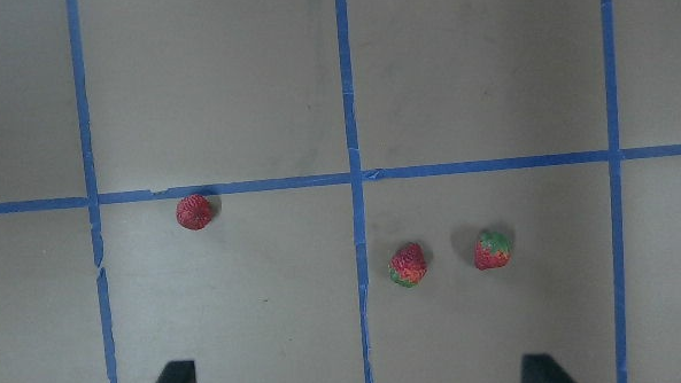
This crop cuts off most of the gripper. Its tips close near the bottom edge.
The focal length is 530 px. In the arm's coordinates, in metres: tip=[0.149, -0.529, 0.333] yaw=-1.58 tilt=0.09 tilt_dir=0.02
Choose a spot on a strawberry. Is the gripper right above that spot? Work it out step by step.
Strawberry: pixel (493, 248)
Going straight down, the gripper lands at: (333, 236)
Gap right in the image: about 0.138 m
Gap up in the image: about -0.011 m
Image right, in the arm's axes = (cos(yaw), sin(yaw)) = (cos(-1.58), sin(-1.58)) = (-0.009, -1.000)
Image up, in the arm's axes = (-sin(yaw), cos(yaw)) = (1.000, -0.009)
Move = gap right * image right + gap up * image up = 0.138 * (-0.009, -1.000) + (-0.011) * (1.000, -0.009) = (-0.012, -0.138) m
Goal = tip + move = (0.149, -0.529) + (-0.012, -0.138) = (0.137, -0.667) m
Length of the move = sqrt((-0.012)^2 + (-0.138)^2) = 0.139 m
Lined up (within 0.02 m)? 0.139 >= 0.02, so no
